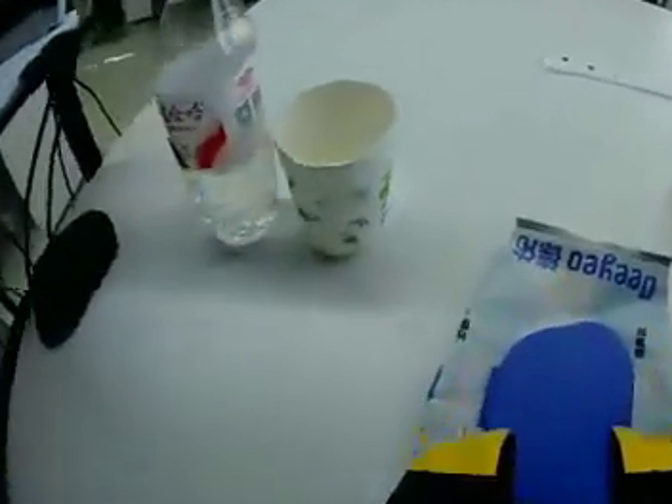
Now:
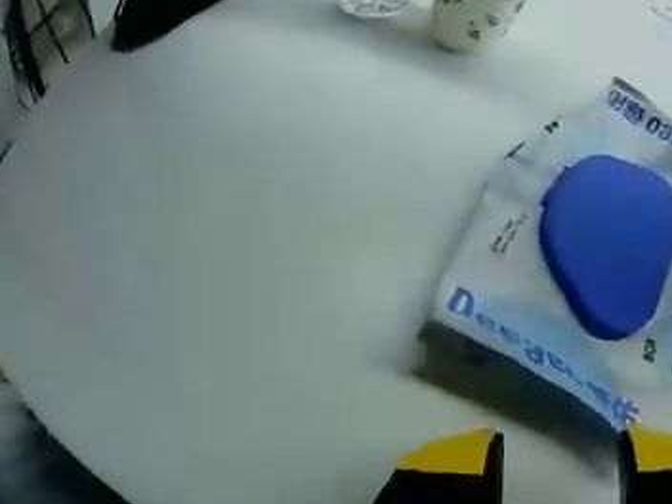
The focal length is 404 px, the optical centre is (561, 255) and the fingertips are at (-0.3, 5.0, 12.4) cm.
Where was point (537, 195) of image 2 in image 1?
[472, 421]
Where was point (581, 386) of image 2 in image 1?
out of view
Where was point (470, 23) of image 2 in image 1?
[340, 233]
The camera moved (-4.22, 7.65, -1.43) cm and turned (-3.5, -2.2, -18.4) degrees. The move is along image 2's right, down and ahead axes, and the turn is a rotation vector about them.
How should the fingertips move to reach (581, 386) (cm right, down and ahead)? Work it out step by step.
In image 1: out of view, so can't triangulate
Depth by eye ≈ 13.8 cm
Right of the camera = (x − centre x) × depth ÷ focal length = (581 − 561) × 13.8 ÷ 404 = 0.7 cm
Down from the camera = (y − centre y) × depth ÷ focal length = (386 − 255) × 13.8 ÷ 404 = 4.5 cm
Offset = (right, down, depth) − fingertips = (0.7, 4.5, 13.8) − (-0.3, 5.0, 12.4) = (1.0, -0.5, 1.4) cm
If I closed now, would that point be between the fingertips? maybe
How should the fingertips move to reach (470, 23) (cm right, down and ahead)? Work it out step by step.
In image 1: (340, 233)
Lens distortion: too large to triangulate
Depth by eye ≈ 20.1 cm
Right of the camera ≈ -5.2 cm
Down from the camera ≈ -13.4 cm
Offset = (right, down, depth) − fingertips = (-5.2, -13.4, 20.1) − (-0.3, 5.0, 12.4) = (-4.9, -18.4, 7.7) cm
If I closed now, would that point be between the fingertips? no
